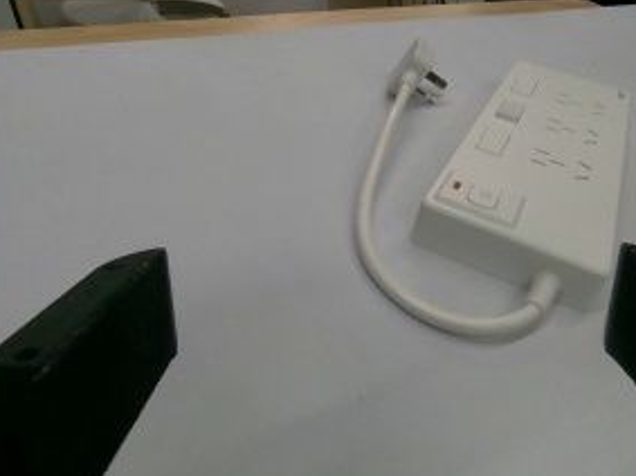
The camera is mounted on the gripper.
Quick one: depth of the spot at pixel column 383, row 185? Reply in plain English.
The spot at pixel column 383, row 185 appears at a camera distance of 27.1 centimetres.

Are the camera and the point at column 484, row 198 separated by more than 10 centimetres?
Yes.

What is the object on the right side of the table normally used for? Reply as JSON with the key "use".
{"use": "supplying power to several electrical devices from one wall outlet"}

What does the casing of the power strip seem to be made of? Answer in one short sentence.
It seems to be made of hard plastic.

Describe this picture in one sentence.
A white power strip with a short curved cord and plug lies on a white tabletop, with dark gripper fingers visible at the left and right edges.

